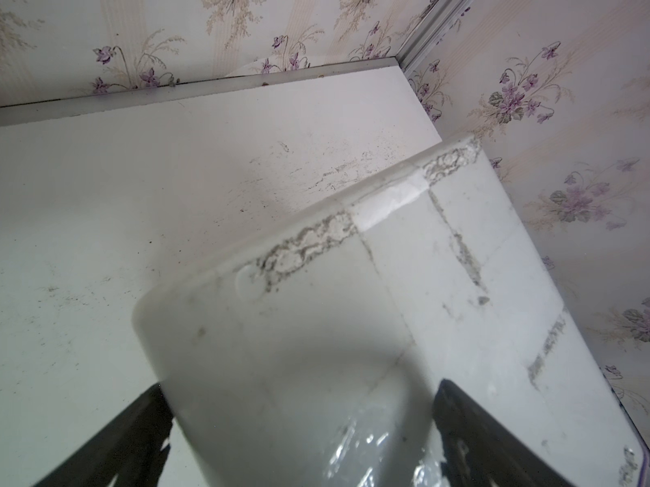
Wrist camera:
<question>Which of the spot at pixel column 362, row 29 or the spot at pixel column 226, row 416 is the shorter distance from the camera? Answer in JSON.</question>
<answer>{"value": "spot at pixel column 226, row 416"}</answer>
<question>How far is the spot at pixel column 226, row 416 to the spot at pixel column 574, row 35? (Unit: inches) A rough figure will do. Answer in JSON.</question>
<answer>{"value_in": 26}</answer>
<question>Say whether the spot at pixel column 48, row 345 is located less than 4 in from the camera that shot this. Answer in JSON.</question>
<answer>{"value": false}</answer>
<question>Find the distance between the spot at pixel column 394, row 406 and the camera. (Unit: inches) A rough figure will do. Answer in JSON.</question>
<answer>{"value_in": 4}</answer>
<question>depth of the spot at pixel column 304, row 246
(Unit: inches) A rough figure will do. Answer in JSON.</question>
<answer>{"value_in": 3}</answer>
